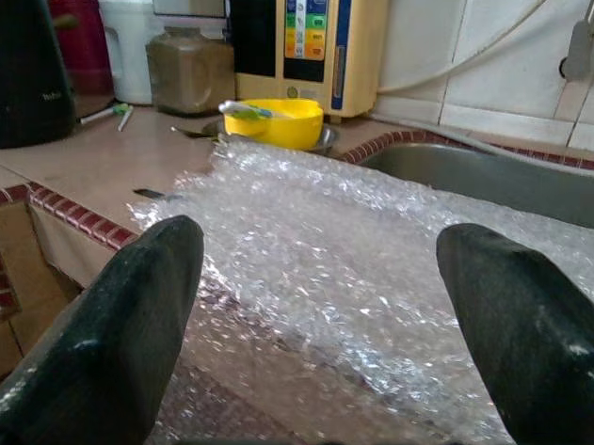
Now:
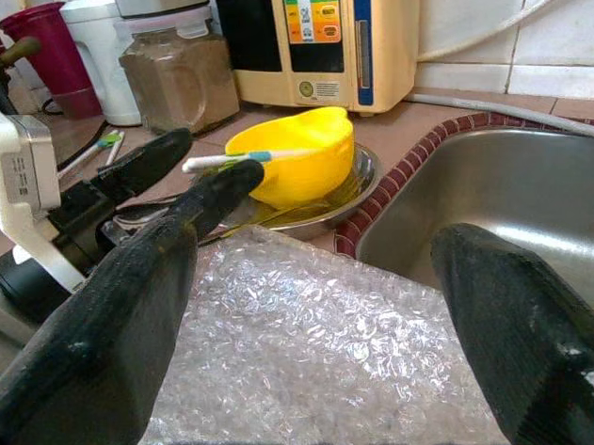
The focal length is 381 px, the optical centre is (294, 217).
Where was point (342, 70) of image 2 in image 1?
[322, 81]
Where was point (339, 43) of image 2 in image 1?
[322, 61]
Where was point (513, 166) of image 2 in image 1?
[438, 172]
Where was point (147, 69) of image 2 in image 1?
[170, 55]
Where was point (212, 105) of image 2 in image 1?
[214, 95]
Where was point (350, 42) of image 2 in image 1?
[330, 61]
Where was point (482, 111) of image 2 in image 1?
[419, 130]
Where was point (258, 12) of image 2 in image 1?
[264, 30]
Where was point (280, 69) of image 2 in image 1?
[273, 74]
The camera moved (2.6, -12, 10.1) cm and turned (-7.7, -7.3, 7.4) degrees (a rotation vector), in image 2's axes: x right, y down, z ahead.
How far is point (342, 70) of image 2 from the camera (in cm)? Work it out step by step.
In image 1: (322, 81)
Lens distortion: small
With the camera's turn undone = (322, 81) rotated by (7.7, 7.3, -7.4) degrees = (352, 11)
Parallax in y = 11 − 70 = -59 px
Pixels from centre = 11 − 217 = -206 px
Depth = (focal length × move down − pixels from centre × move ahead) / parallax = (381 × (-12) − (-206) × 10.1) / (-59) = (-4572 − (-2080.6)) / (-59) = -2491.4 / (-59) = 42.2 cm
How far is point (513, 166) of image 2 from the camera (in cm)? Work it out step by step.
In image 1: (438, 172)
Lens distortion: small
With the camera's turn undone = (438, 172) rotated by (7.7, 7.3, -7.4) degrees = (491, 91)
Parallax in y = 91 − 166 = -75 px
Pixels from centre = 91 − 217 = -126 px
Depth = (focal length × move down − pixels from centre × move ahead) / parallax = (381 × (-12) − (-126) × 10.1) / (-75) = (-4572 − (-1272.6)) / (-75) = -3299.4 / (-75) = 44.0 cm
